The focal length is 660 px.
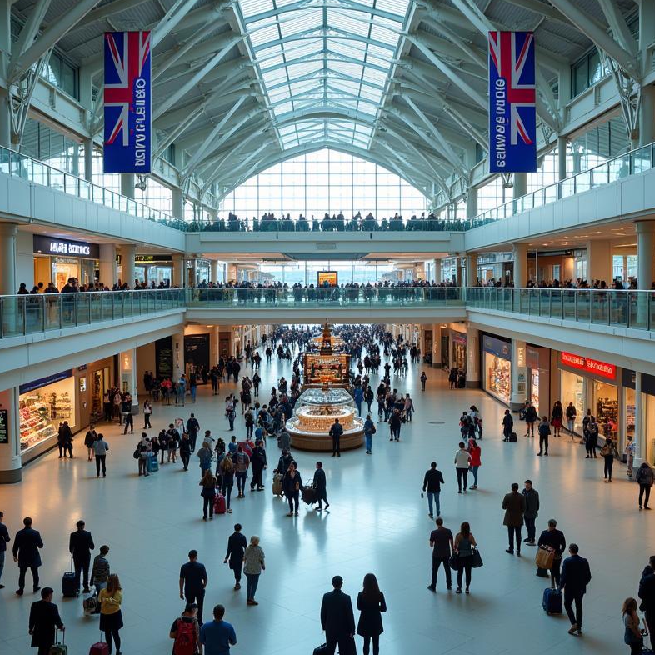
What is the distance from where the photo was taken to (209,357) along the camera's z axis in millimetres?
39328

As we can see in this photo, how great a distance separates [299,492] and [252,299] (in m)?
20.2

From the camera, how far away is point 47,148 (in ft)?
75.0

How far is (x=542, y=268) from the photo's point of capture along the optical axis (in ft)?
107

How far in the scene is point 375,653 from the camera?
7851 mm

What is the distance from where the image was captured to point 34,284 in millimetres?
21631

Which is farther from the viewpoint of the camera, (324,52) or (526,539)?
(324,52)

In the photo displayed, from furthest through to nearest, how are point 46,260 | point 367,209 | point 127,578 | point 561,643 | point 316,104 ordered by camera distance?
point 367,209
point 316,104
point 46,260
point 127,578
point 561,643

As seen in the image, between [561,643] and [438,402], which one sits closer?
[561,643]

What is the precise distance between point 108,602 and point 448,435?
15885mm

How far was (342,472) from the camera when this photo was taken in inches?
702

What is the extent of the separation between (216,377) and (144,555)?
21.5 meters

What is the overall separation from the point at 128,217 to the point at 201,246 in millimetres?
11243

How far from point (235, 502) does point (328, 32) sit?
2796 centimetres

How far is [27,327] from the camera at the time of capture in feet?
46.5

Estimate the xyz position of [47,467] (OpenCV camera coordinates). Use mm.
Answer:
(-7934, 3951, 18817)

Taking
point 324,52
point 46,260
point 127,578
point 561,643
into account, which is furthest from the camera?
point 324,52

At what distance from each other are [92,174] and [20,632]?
19.8 m

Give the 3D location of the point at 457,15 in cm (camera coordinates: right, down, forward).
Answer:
(490, -1181, 2464)

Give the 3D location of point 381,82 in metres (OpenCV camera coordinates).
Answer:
(3.29, -14.97, 39.95)

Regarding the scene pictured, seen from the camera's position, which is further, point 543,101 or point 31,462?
point 543,101

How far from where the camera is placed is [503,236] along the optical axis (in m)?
28.0

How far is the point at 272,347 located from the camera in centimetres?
5653
